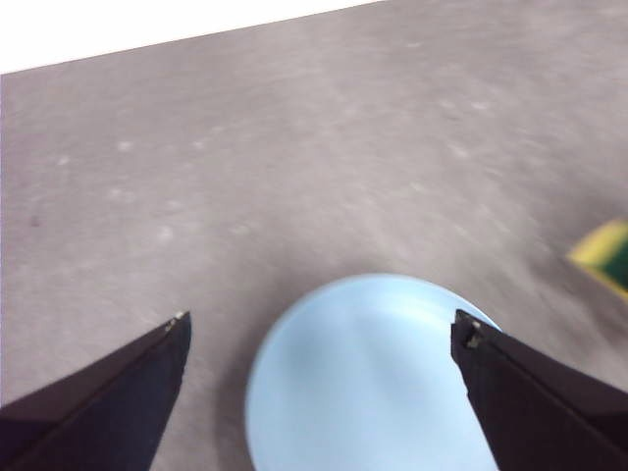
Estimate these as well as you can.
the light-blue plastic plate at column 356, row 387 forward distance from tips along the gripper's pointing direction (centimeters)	15
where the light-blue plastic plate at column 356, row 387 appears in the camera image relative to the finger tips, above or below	below
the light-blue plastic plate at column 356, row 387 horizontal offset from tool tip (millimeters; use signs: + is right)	26
